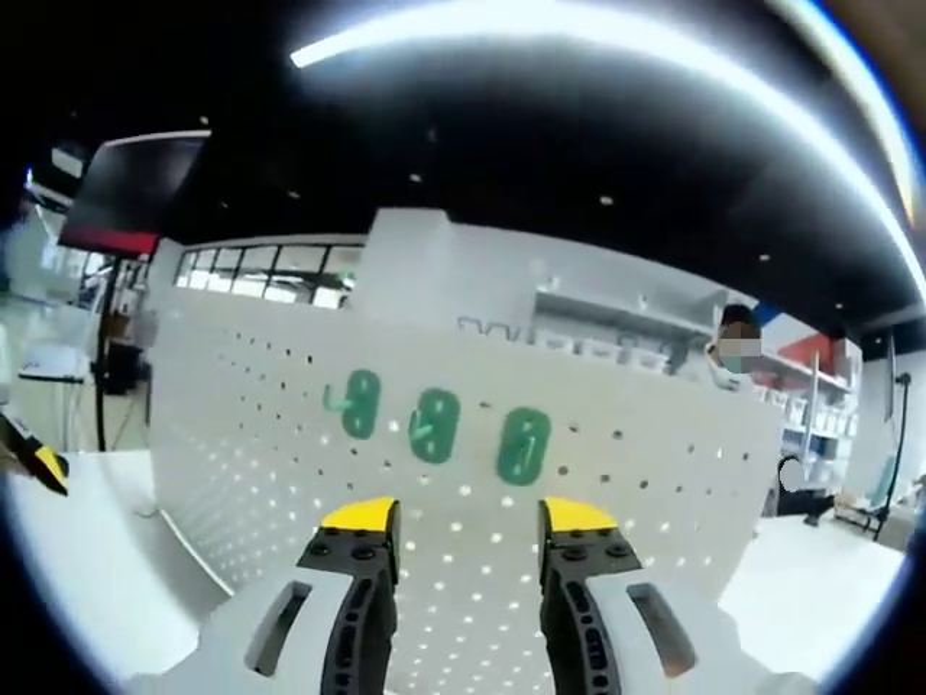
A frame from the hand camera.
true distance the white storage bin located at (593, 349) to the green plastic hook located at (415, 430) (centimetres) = 195.6
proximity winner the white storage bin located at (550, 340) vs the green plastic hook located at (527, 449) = green plastic hook
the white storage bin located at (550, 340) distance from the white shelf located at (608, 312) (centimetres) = 55.5
